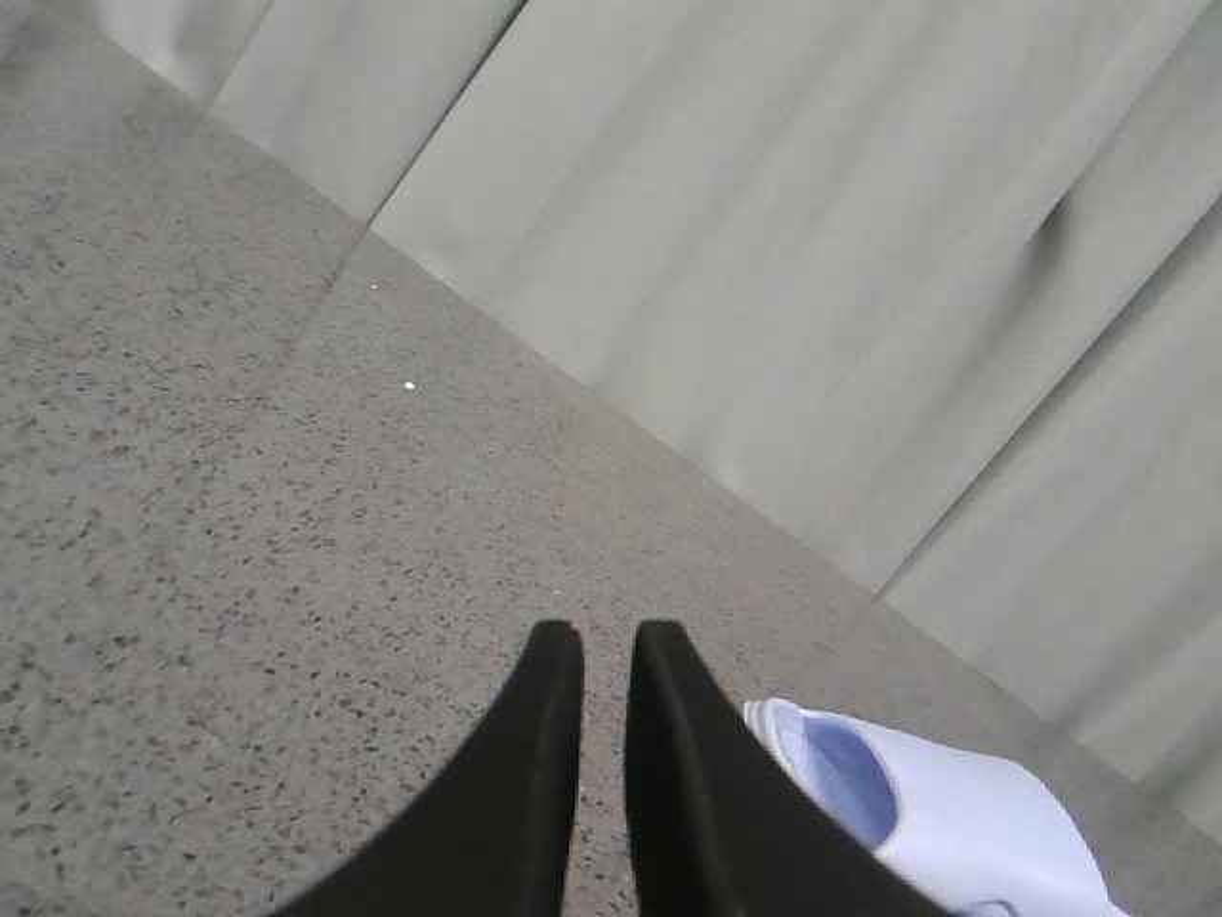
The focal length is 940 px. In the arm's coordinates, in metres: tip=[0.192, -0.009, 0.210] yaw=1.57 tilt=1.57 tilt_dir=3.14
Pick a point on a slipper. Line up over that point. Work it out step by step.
Slipper: at (965, 822)
Where the gripper would land: below the picture
Offset right in the picture ≈ 0.198 m
Offset up in the picture ≈ 0.152 m
Picture right, in the arm's axes = (cos(yaw), sin(yaw)) = (cos(1.57), sin(1.57)) = (0.001, 1.000)
Picture up, in the arm's axes = (-sin(yaw), cos(yaw)) = (-1.000, 0.001)
Move = offset right × picture right + offset up × picture up = 0.198 × (0.001, 1.000) + 0.152 × (-1.000, 0.001) = (-0.152, 0.198) m
New position = tip + move = (0.192, -0.009) + (-0.152, 0.198) = (0.040, 0.189) m
Distance to move = √((-0.152)² + 0.198²) = 0.250 m
Lined up to begin with (within 0.02 m)? 0.250 ≥ 0.02, so no
